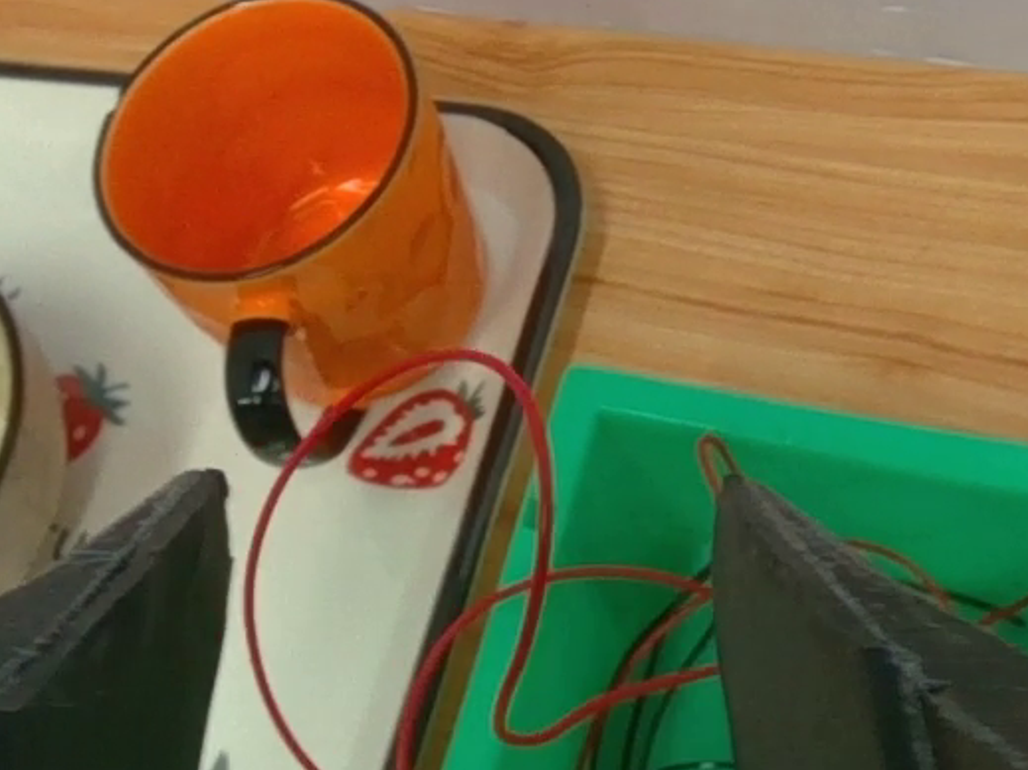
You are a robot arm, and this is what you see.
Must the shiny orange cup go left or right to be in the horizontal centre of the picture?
right
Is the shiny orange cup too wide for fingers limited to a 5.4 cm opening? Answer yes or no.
yes
